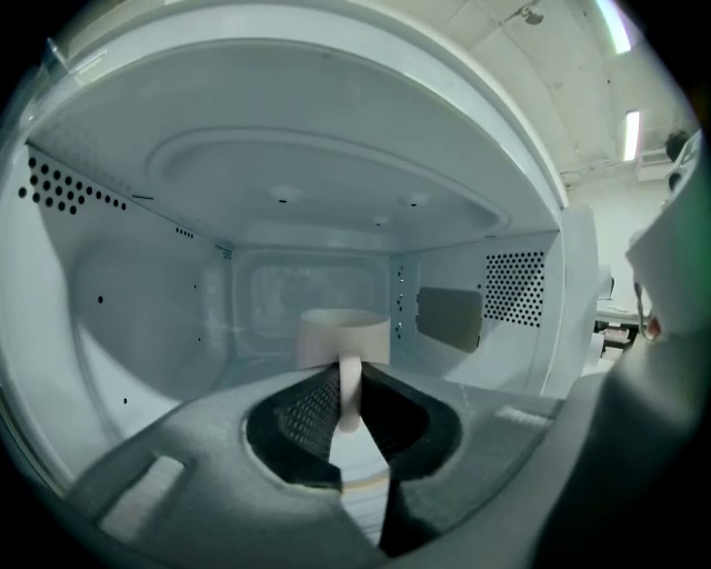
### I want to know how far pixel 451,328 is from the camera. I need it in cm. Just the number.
19.9

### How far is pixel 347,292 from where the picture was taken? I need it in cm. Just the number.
33.6

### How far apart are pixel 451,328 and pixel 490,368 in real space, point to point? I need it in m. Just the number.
0.071

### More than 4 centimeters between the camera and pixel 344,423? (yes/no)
yes

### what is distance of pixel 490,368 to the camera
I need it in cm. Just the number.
13.9

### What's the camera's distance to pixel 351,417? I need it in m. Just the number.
0.096

